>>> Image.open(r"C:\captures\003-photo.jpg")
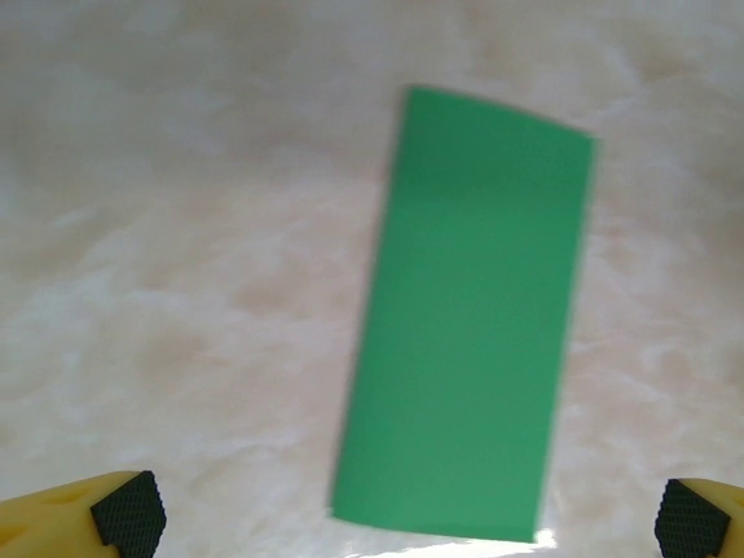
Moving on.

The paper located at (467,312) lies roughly 5.9 inches from the fingertips.
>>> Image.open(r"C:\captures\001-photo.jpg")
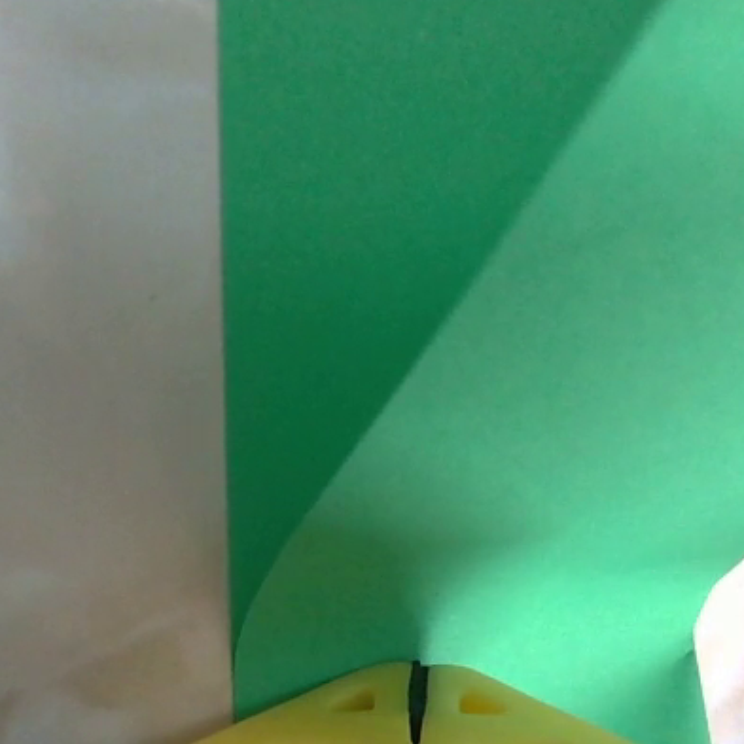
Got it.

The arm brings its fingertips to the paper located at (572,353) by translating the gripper 0.7 inches right, 1.6 inches up and 0.5 inches forward.
